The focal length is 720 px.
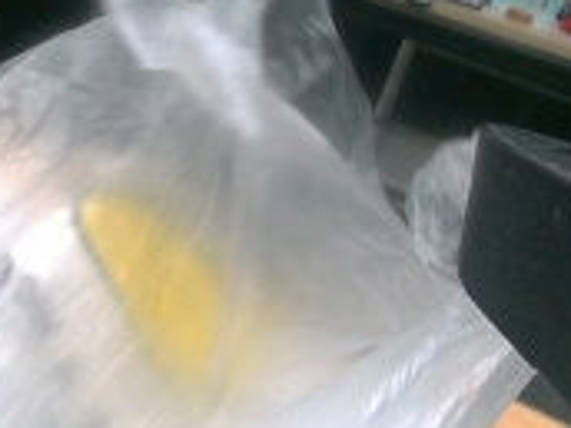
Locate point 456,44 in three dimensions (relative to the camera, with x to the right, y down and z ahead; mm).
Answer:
(238, -243, 1069)

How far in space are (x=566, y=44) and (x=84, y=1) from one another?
1.018 metres

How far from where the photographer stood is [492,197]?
10.3cm

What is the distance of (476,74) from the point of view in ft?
5.231

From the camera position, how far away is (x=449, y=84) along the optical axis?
1618 mm

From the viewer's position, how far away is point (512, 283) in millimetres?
100

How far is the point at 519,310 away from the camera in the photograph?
9.9 cm

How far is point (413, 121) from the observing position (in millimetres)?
1678

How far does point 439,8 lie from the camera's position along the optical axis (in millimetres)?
1126

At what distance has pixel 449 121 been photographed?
165.7cm

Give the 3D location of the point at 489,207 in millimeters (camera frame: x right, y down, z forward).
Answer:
(27, -1, 104)

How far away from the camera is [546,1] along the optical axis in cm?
121.4

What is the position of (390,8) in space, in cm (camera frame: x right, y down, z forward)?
(14.8, -29.9, 106.4)
